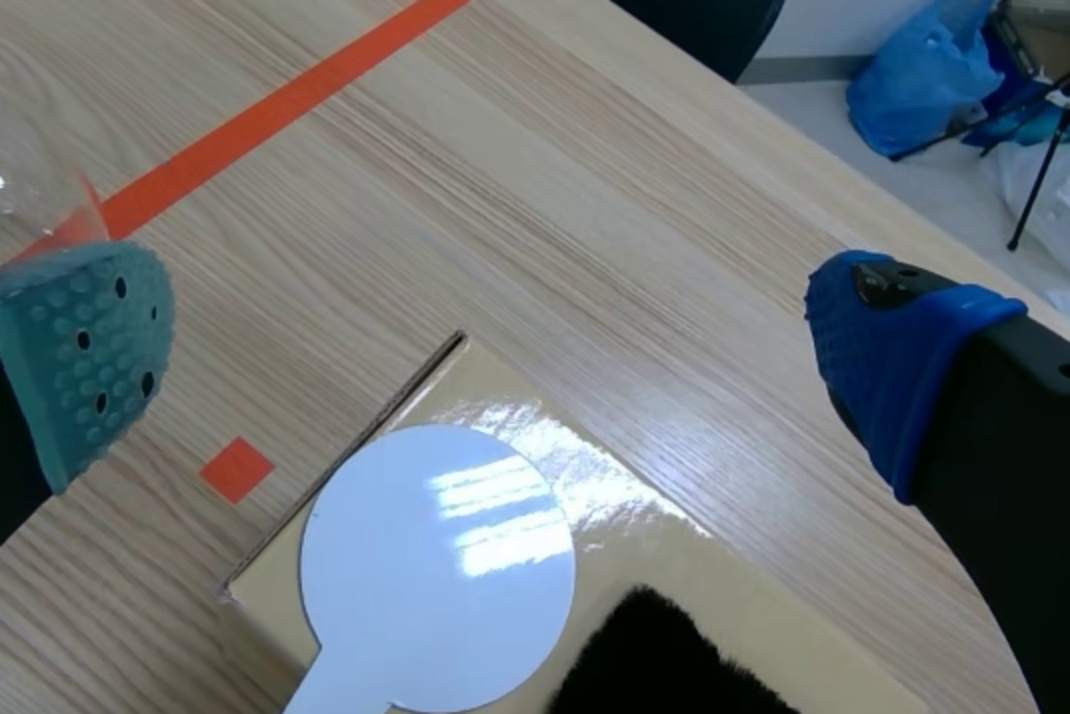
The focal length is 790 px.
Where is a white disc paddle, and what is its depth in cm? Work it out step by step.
Pixel: (437, 545)
Edge pixels: (301, 572), (566, 615)
Span in pixels = √((566 − 301)² + (615 − 572)²) = 268 px
Actual span ≈ 6.6 cm
Distance = focal length × actual span / span in pixels = 790 × 6.6 / 268 = 19.5 cm
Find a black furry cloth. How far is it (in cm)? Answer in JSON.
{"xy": [651, 679], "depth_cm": 19.2}
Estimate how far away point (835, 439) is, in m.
0.388
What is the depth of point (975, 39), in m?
1.673
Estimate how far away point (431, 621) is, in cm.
18.7
